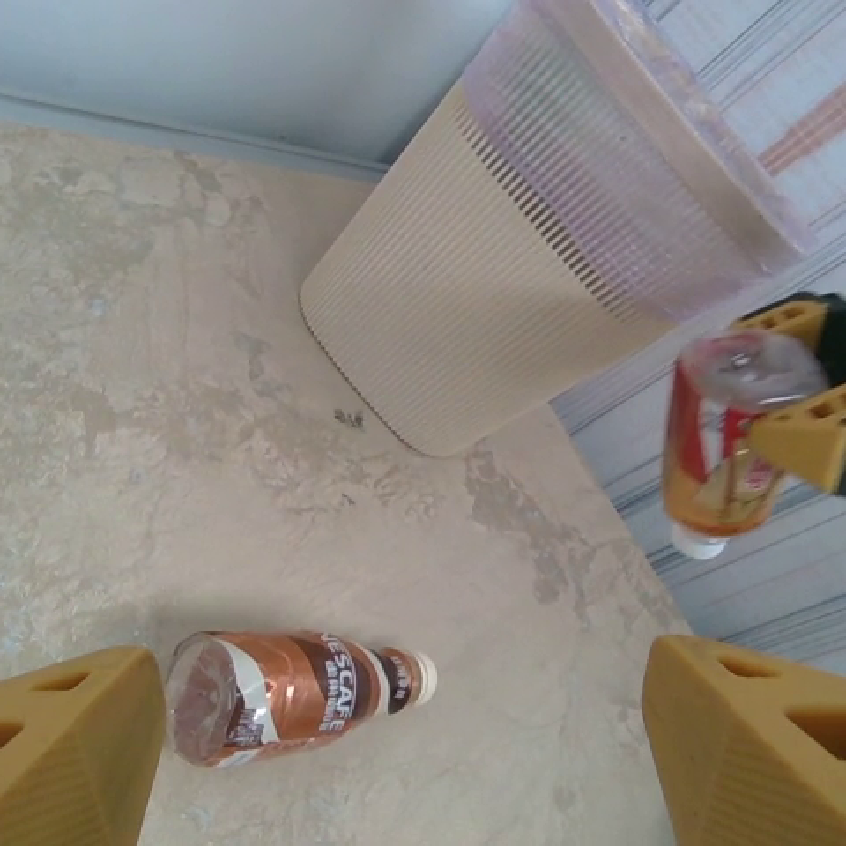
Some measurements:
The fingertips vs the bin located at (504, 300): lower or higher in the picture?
lower
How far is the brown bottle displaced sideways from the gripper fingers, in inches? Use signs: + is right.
-1.8
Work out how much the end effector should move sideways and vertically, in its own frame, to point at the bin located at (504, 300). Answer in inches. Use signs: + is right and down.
[+2.7, +2.0]
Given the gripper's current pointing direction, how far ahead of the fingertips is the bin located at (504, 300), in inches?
13.9
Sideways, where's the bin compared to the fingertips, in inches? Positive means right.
+2.7
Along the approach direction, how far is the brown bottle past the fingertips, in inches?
6.1
